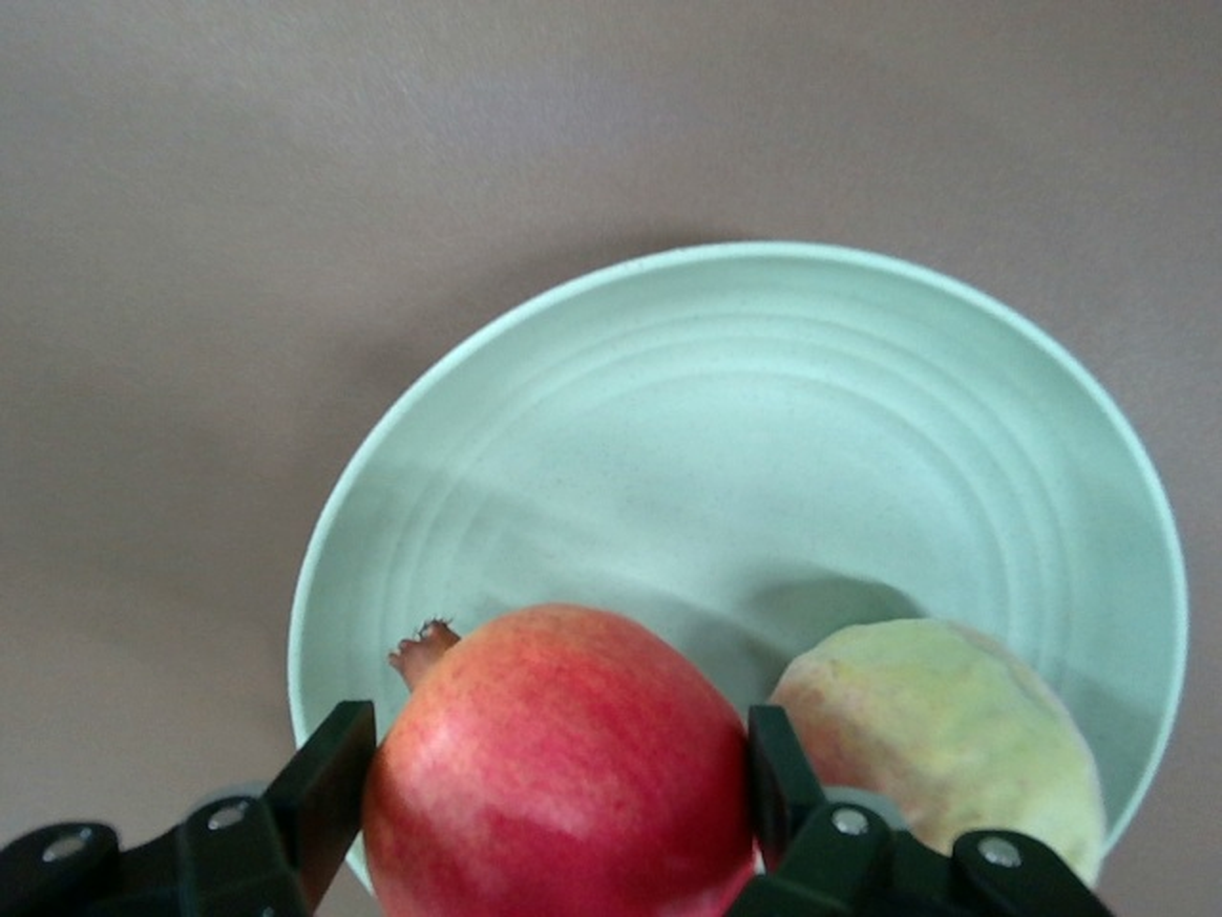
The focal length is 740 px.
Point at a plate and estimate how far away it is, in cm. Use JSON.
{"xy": [764, 419], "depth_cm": 19.1}
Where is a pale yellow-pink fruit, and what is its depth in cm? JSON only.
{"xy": [936, 736], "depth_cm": 15.6}
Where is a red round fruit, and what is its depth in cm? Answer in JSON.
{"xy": [566, 765], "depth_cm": 12.1}
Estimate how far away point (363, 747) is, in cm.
14.5
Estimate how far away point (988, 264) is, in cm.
18.8
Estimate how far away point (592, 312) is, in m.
0.167
